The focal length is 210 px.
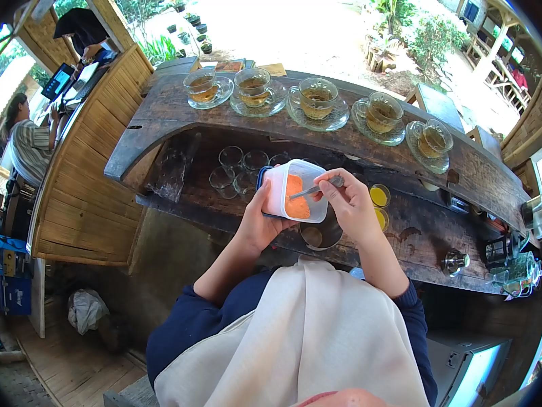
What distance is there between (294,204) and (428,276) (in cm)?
47.2

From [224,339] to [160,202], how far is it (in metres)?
0.47

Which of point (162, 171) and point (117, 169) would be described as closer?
point (117, 169)

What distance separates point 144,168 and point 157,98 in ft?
0.71

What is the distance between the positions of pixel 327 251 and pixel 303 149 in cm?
29.8

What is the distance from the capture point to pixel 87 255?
812 mm

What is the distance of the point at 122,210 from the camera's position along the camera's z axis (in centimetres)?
110.1

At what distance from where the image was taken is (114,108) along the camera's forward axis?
0.85m

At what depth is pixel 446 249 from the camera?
0.46 meters

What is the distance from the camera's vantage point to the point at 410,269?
0.45 metres

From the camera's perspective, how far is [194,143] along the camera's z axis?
572 millimetres

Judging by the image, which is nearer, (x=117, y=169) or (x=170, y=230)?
(x=117, y=169)

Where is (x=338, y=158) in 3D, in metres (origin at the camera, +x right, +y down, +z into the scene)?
(0.195, -0.131, 0.569)

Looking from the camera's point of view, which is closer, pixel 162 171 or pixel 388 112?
pixel 388 112

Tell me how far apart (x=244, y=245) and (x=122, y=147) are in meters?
0.44

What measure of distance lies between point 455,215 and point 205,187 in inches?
31.33

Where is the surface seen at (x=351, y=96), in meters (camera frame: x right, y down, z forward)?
(0.201, -0.268, 0.441)

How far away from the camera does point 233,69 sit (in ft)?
2.07

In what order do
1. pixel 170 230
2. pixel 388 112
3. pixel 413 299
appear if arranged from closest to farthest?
pixel 413 299
pixel 388 112
pixel 170 230

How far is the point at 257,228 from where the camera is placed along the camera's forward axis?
0.33m

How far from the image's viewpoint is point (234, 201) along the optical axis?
0.53 m

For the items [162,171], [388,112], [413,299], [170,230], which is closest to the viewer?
[413,299]

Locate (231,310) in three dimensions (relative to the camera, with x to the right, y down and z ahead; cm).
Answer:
(-4.9, 13.4, 23.4)
